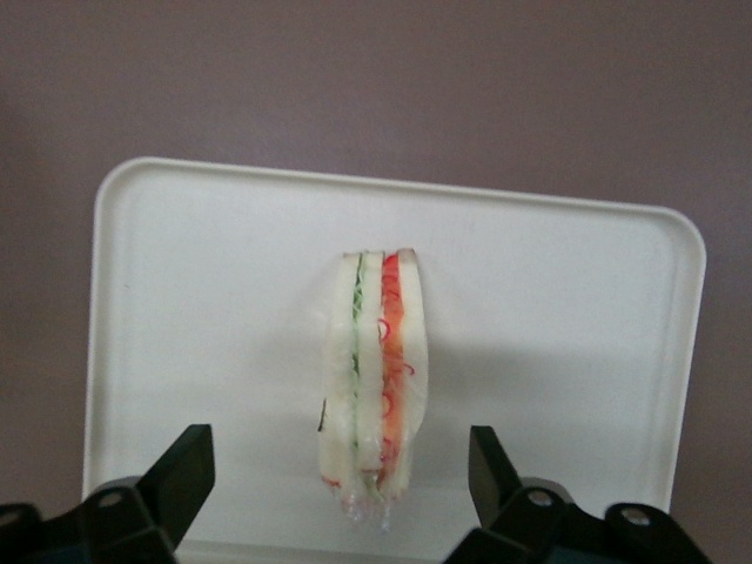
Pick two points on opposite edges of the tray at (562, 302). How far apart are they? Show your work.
True span ≈ 38.5 cm
Edges: (89, 352), (683, 408)
Span in pixels = √((683 − 89)² + (408 − 352)²) = 597 px
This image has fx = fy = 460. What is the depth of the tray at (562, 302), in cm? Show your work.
Depth = focal length × true span / span in pixels = 460 × 38.5 / 597 = 29.7 cm
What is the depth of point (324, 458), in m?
0.236
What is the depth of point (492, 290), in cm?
29.0
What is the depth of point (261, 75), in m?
0.280
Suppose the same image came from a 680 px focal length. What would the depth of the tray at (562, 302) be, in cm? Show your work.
Depth = focal length × true span / span in pixels = 680 × 38.5 / 597 = 43.9 cm
